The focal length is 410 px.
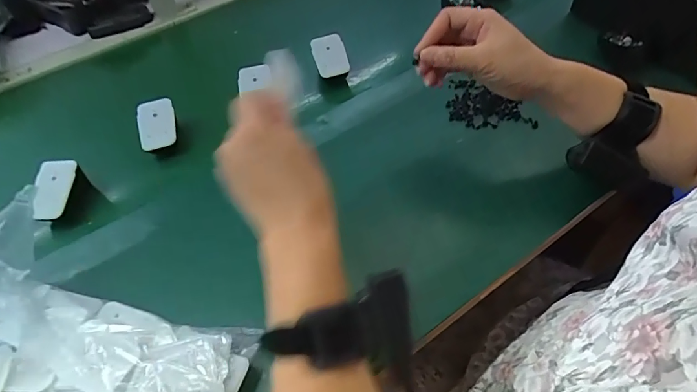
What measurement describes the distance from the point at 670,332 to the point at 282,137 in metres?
0.238

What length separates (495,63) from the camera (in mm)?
355

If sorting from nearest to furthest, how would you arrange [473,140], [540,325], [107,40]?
[540,325] → [473,140] → [107,40]

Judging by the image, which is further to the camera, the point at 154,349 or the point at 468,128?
the point at 468,128

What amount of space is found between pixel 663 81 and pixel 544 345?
37.2 centimetres

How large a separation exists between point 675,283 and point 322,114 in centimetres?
39.4

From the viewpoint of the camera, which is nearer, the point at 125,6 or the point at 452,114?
the point at 452,114

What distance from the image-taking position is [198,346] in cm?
33.0

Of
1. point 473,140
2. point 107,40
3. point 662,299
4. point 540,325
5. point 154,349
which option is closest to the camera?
point 662,299

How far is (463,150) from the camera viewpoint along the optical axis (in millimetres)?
481

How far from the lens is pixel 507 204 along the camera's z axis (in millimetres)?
455

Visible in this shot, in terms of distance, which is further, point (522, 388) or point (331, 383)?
point (522, 388)

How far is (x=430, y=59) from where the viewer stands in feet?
1.256

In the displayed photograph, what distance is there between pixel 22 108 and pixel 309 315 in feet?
2.034

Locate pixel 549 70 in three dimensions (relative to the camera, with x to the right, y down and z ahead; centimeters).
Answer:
(17.0, -10.6, 34.9)

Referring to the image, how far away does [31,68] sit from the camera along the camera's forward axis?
0.672 metres

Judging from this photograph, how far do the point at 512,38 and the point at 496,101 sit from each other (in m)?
0.154

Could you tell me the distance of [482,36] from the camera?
14.46 inches

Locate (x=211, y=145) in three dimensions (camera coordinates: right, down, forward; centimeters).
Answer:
(-18.3, -6.8, 54.8)

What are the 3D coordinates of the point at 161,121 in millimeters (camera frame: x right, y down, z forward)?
(-229, -91, 503)

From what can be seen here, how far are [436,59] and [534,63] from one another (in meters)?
0.084

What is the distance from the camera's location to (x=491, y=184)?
1.507 feet

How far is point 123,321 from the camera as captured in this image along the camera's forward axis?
1.182 ft
